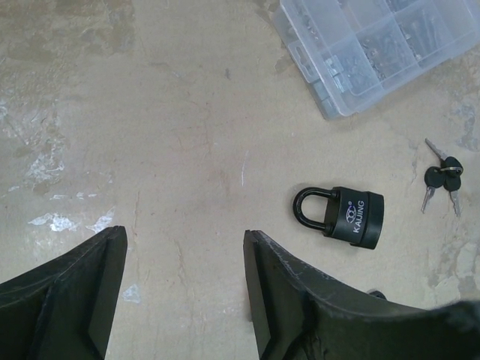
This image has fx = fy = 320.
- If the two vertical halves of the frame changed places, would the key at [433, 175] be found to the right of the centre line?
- No.
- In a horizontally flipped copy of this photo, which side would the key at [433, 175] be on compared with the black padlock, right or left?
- Left.
